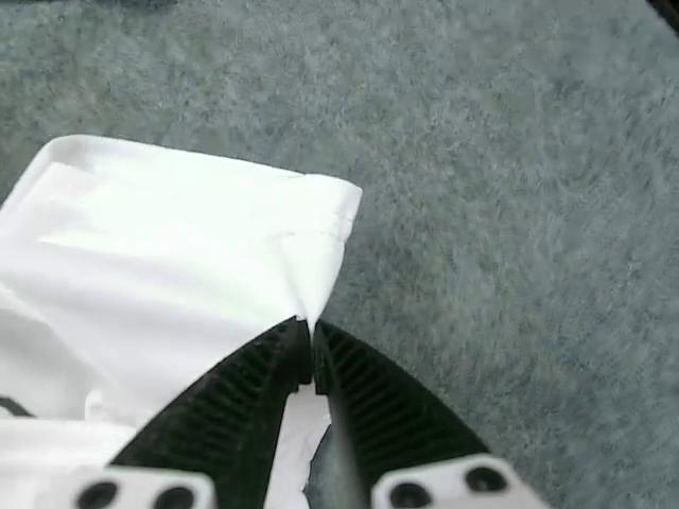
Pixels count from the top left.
Q1. please estimate depth for the spot at (151, 67)
A) 2.1 inches
B) 1.1 inches
C) 4.2 inches
D) 8.3 inches
A1. D

Q2. How much distance separates the camera from the spot at (398, 418)?
A) 16.7 inches
B) 10.0 inches
C) 3.6 inches
D) 6.0 inches
A2. C

Q3. quick q: the spot at (619, 320) under 7 inches from the cam?
A) Yes
B) No
A3. B

Q4. What is the distance between the camera and the spot at (553, 438)?
A) 2.6 inches
B) 16.9 inches
C) 4.9 inches
D) 9.1 inches
A4. D

Q5. Distance from the spot at (553, 438) to the spot at (465, 387)?
A) 2.0 inches
B) 4.4 inches
A5. A

Q6. Is the spot at (665, 103) more remote from the camera than the spot at (395, 352)?
A) Yes
B) No
A6. A

Q7. Guess how far the spot at (465, 387) is from the lens.
A) 8.9 inches
B) 5.4 inches
C) 14.6 inches
A7. A

Q8. What's the distance between the spot at (665, 103) and the spot at (398, 418)?
A) 10.2 inches
B) 19.2 inches
A8. A

